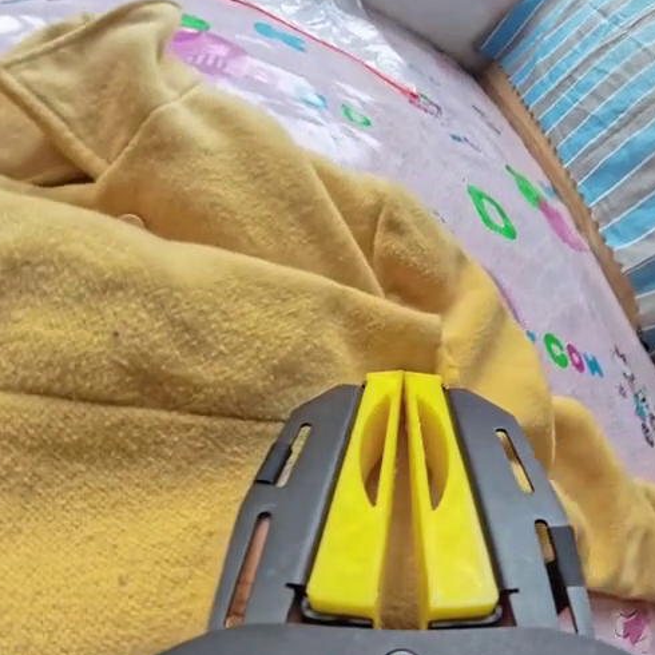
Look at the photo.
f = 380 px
Distance of pixel column 511, row 234 from the lens?
I'd say 47.3 centimeters.
I wonder if pixel column 575, row 286 is further away from the camera than pixel column 568, row 395. Write 1 for yes and 0 for no.
1
please estimate depth for pixel column 570, row 139
The depth is 80.3 centimeters.
Determine the distance from pixel column 568, row 395 to pixel column 142, row 280.
Around 38.5 centimeters.
Estimate the camera's range to pixel column 245, row 74.
That's 36.2 centimeters.
